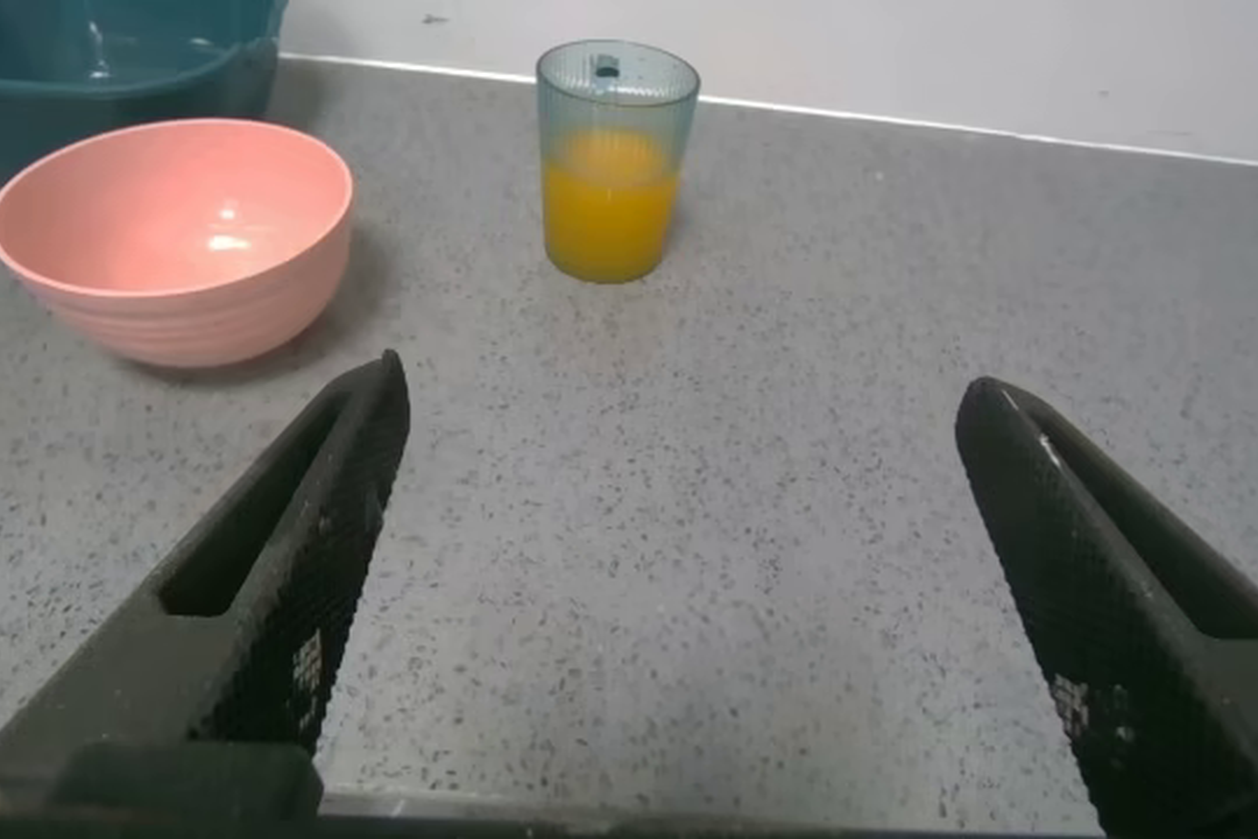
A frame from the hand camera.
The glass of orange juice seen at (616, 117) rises eleven centimetres from the counter.
